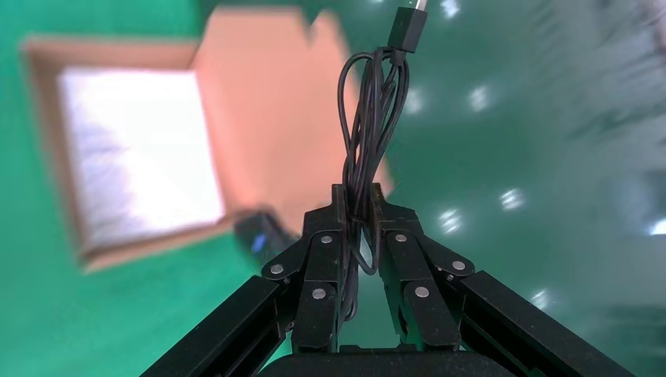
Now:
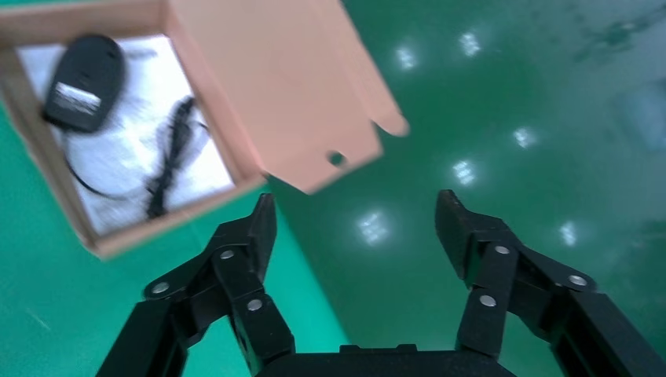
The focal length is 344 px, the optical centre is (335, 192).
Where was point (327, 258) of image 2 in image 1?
hidden
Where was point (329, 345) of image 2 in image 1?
hidden
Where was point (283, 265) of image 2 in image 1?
hidden
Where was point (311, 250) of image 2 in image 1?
hidden
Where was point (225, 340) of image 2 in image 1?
hidden
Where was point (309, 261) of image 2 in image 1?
hidden
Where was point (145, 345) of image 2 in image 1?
on the gripper
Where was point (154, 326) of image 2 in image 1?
on the gripper
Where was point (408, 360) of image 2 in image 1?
on the gripper
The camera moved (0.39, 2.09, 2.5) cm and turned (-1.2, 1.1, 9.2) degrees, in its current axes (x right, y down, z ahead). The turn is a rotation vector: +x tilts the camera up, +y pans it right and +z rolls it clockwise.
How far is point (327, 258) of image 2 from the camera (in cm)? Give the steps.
In image 1: hidden, so can't triangulate
Depth by eye ≈ 46.3 cm
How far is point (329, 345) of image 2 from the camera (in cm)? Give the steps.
In image 1: hidden, so can't triangulate
Depth by eye ≈ 43.1 cm
